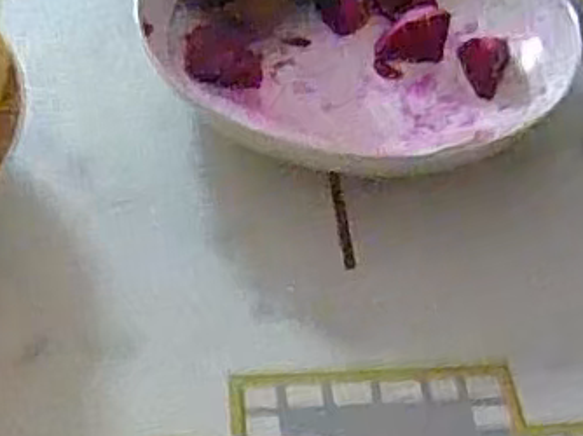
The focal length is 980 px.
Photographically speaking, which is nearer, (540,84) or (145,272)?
(145,272)

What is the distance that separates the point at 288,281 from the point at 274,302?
0.013m

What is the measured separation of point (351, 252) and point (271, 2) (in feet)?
0.495

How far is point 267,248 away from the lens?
40.4 centimetres

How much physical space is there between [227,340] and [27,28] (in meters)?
0.222

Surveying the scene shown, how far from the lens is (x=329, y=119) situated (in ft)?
1.499

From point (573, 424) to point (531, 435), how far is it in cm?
1.7

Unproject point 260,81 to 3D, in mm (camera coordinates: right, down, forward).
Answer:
(-14, -65, 470)

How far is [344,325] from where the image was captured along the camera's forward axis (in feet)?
1.276

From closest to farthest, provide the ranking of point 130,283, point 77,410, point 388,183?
point 77,410 < point 130,283 < point 388,183

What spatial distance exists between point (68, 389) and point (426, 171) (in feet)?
0.611

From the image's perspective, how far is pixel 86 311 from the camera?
38.0 centimetres

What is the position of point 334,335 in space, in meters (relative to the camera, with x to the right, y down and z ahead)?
(0.017, 0.046, 0.384)

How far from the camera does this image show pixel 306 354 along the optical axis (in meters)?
0.376

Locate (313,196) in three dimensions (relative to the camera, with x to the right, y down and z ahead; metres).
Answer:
(0.010, -0.009, 0.427)

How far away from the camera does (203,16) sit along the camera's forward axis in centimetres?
48.1

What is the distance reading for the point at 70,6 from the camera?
0.520m

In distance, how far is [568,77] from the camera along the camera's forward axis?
464mm

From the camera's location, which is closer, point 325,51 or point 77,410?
point 77,410

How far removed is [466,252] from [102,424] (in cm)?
17.2

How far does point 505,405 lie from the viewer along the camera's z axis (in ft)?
1.200

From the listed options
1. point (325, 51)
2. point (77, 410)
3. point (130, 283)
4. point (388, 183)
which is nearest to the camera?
point (77, 410)

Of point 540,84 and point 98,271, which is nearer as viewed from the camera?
point 98,271
